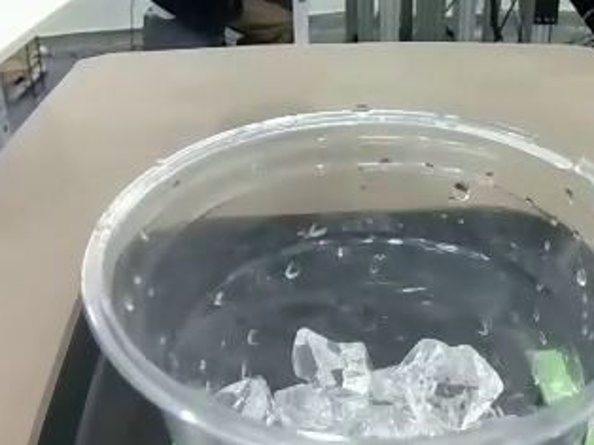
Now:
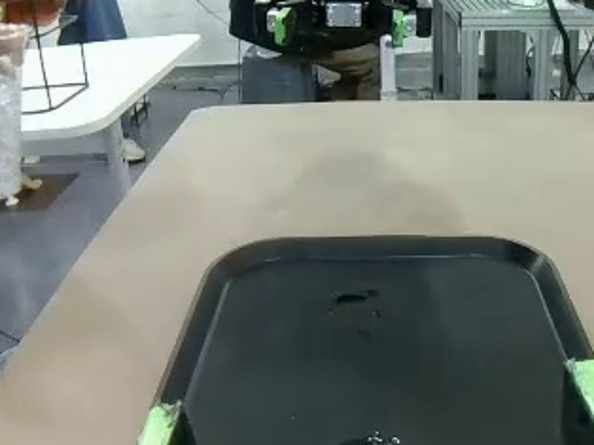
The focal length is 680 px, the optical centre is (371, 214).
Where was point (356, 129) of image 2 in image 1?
[283, 74]
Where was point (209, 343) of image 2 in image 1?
[90, 392]
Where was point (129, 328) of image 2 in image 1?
out of view
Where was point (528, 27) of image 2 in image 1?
out of view
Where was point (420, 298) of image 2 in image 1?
hidden
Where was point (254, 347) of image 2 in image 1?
hidden
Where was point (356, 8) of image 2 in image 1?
out of view
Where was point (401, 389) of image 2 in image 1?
out of view
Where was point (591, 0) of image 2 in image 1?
out of view
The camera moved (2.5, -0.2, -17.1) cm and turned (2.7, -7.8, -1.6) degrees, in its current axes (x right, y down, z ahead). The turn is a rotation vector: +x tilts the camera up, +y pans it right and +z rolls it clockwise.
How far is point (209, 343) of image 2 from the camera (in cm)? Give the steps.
Match in image 1: (90, 392)
Lens distortion: too large to triangulate
Estimated depth: about 45.0 cm
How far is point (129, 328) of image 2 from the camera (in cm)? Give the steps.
Match in image 1: out of view, so can't triangulate
Estimated depth: about 46.3 cm
